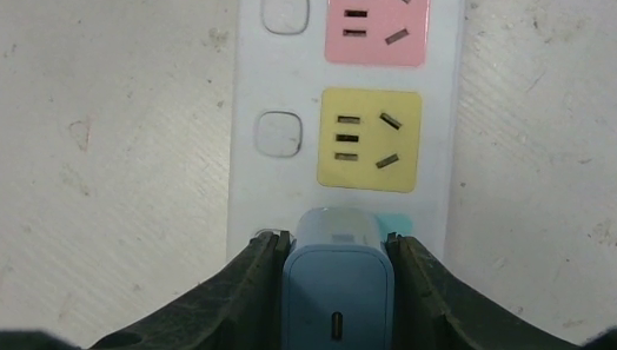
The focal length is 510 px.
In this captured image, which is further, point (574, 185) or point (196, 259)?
point (196, 259)

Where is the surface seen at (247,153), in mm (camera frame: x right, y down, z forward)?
(-21, -7, 184)

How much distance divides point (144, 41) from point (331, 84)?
0.300ft

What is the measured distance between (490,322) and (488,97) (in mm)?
132

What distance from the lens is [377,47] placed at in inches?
6.73

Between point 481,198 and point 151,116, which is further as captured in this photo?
point 151,116

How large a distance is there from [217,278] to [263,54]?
96 mm

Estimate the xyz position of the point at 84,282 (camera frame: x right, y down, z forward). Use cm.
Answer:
(-10.0, 4.8, 23.5)

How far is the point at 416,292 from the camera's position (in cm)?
9.9

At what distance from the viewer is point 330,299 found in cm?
12.5

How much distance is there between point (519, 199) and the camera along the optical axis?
195 millimetres

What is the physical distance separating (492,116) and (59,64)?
183 mm

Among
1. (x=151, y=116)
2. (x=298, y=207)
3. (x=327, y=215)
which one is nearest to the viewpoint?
(x=327, y=215)

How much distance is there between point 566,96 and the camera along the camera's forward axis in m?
0.188

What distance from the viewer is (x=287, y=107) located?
0.178 m

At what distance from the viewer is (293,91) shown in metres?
0.177

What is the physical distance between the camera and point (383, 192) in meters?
0.175

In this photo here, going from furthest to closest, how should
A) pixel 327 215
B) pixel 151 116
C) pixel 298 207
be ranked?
pixel 151 116
pixel 298 207
pixel 327 215

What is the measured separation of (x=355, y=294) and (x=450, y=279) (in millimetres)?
29

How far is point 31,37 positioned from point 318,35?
5.30 inches

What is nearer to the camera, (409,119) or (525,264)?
(409,119)

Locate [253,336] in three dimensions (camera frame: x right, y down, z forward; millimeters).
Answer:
(-10, 31, 99)

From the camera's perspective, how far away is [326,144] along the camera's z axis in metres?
0.177
